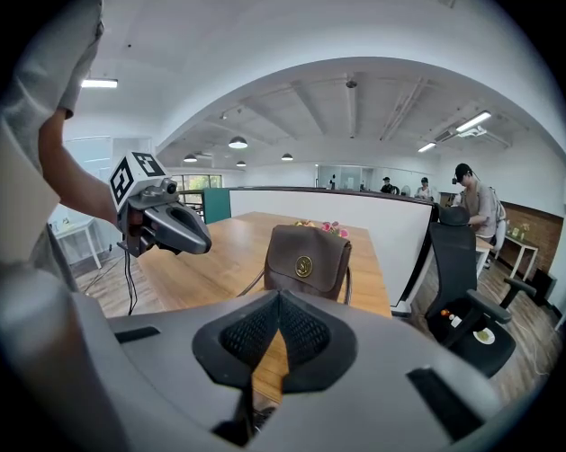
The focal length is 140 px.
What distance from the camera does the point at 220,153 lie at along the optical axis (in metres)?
5.746

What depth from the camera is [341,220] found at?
3.341 feet

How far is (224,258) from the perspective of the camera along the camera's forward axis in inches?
20.05

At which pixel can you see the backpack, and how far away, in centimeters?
(304, 260), 26.0 centimeters

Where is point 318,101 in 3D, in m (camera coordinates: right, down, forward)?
(1.066, -3.722, 3.103)

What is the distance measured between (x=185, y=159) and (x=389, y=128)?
822.3 cm

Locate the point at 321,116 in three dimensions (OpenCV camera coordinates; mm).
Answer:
(1366, -3889, 3927)

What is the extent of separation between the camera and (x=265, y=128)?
457.9cm

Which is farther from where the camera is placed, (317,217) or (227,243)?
(317,217)

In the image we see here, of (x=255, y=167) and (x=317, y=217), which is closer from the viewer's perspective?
(x=317, y=217)

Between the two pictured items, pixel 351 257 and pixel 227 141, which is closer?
pixel 351 257

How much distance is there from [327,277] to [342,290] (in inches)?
7.94

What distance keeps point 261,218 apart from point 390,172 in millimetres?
6547

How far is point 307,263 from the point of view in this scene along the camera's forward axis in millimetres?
256

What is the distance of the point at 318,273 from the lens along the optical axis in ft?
0.769

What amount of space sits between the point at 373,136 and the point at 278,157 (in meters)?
4.574

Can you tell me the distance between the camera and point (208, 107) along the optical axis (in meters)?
1.394

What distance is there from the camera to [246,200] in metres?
1.414
